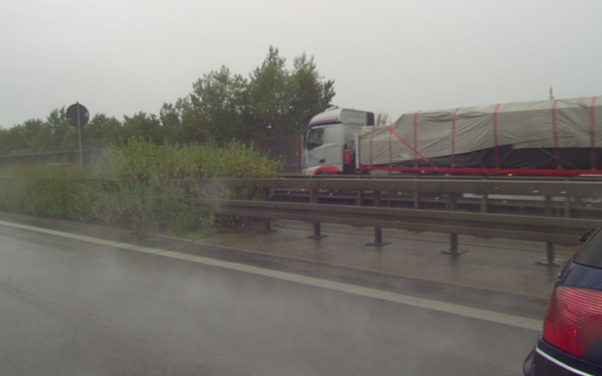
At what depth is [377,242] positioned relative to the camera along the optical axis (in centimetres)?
901

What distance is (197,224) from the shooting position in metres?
12.3

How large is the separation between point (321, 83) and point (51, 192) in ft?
108

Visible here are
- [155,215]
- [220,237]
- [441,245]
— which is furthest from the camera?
[155,215]

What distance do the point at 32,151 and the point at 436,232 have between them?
84677mm

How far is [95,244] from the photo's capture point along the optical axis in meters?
12.3

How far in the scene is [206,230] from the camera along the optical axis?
34.9 feet

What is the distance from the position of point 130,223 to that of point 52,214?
3707 millimetres

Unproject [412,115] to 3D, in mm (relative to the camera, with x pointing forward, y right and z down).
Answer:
(19356, 4357, -2768)

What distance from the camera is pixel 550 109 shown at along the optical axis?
14.1 meters

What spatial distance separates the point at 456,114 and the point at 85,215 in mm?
11497

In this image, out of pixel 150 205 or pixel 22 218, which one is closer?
pixel 150 205

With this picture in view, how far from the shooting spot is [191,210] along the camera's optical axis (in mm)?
10720

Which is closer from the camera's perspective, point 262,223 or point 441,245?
point 441,245

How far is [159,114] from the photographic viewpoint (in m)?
54.5

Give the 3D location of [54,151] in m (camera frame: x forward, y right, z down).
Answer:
(74.57, -36.59, -5.27)

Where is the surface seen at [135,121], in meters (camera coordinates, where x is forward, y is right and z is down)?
(60.62, -20.09, -7.84)

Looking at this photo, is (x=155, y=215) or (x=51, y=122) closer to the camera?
(x=155, y=215)

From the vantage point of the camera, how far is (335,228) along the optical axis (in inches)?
328

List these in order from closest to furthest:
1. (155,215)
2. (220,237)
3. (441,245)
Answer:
(441,245), (220,237), (155,215)

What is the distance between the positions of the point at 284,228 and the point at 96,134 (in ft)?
197

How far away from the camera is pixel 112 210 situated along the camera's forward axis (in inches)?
501

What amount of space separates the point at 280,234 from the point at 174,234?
247 centimetres
